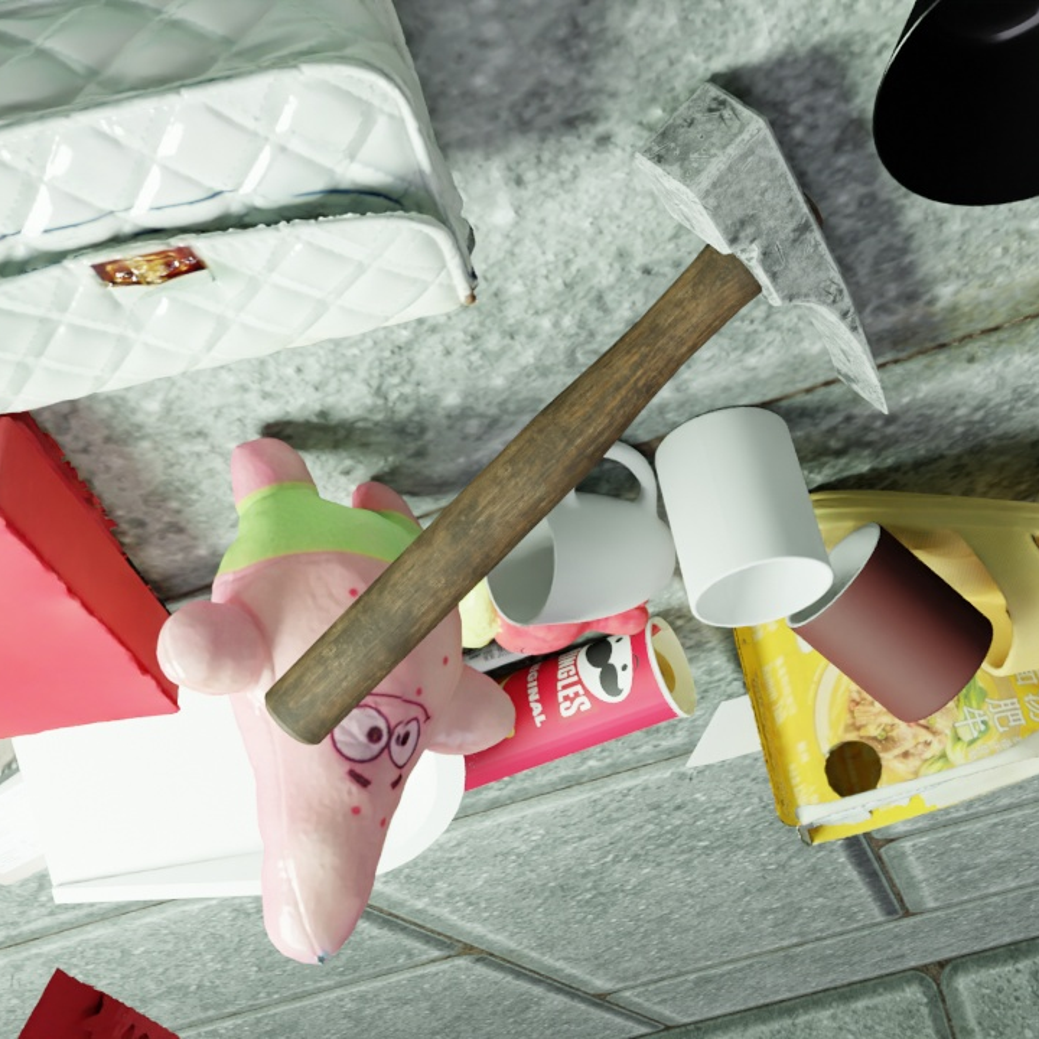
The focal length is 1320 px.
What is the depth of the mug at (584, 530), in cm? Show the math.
Endpoints: (649, 463), (501, 617)
Real span: about 11.5 cm
Span in pixels = sqrt((649 - 501)^2 + (617 - 463)^2) = 214 px
Depth = focal length * real span / span in pixels = 1320 * 11.5 / 214 = 70.9 cm
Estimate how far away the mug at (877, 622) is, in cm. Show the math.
Endpoints: (829, 553), (974, 676)
Real span: about 10.4 cm
Span in pixels = sqrt((974 - 829)^2 + (676 - 553)^2) = 190 px
Depth = focal length * real span / span in pixels = 1320 * 10.4 / 190 = 72.3 cm
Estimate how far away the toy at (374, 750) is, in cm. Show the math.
Endpoints: (262, 438), (318, 961)
Real span: about 24.3 cm
Span in pixels = sqrt((318 - 262)^2 + (961 - 438)^2) = 526 px
Depth = focal length * real span / span in pixels = 1320 * 24.3 / 526 = 61.0 cm
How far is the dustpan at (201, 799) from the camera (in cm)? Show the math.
Endpoints: (27, 799), (465, 782)
Real span: about 26.5 cm
Span in pixels = sqrt((465 - 27)^2 + (799 - 782)^2) = 438 px
Depth = focal length * real span / span in pixels = 1320 * 26.5 / 438 = 79.9 cm
